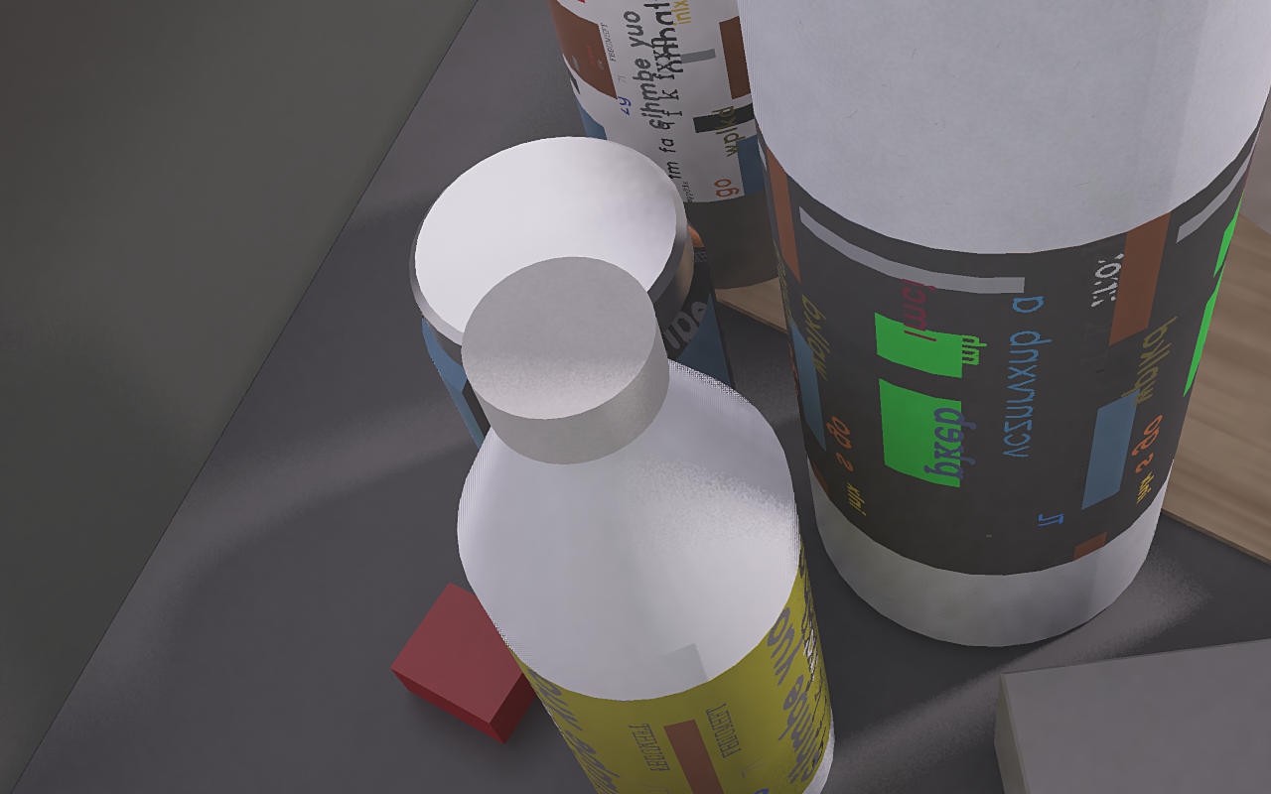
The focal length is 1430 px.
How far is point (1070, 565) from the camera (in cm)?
32.1
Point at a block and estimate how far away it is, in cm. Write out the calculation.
Pixel: (465, 666)
Edge pixels: (418, 627), (531, 702)
Apparent size = sqrt((531 - 418)^2 + (702 - 627)^2) = 136 px
Physical size ≈ 3.5 cm
Depth = focal length * physical size / apparent size = 1430 * 3.5 / 136 = 36.8 cm
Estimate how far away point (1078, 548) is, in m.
0.32
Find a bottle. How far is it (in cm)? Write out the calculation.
Pixel: (639, 545)
Edge pixels: (462, 564), (796, 506)
Apparent size = sqrt((796 - 462)^2 + (564 - 506)^2) = 339 px
Physical size ≈ 6.0 cm
Depth = focal length * physical size / apparent size = 1430 * 6.0 / 339 = 25.3 cm
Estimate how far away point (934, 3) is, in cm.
18.8
